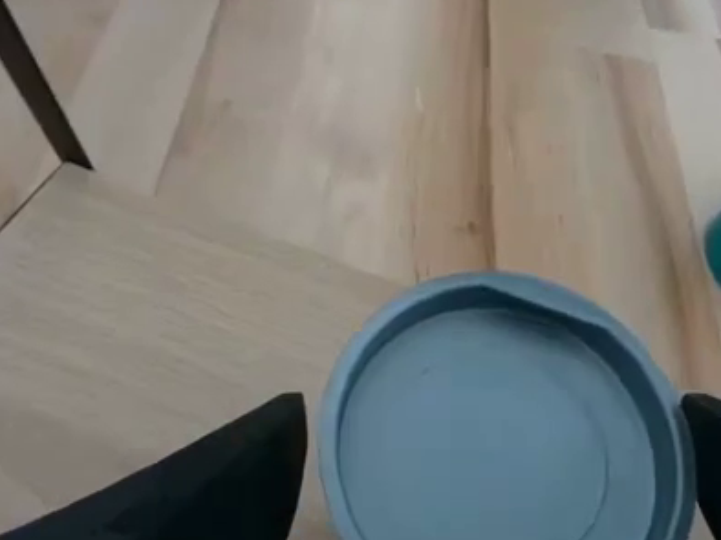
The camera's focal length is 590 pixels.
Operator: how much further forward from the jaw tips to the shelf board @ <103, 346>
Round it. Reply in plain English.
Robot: Roughly 2 inches.
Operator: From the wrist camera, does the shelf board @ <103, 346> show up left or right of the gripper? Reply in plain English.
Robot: Should be left.
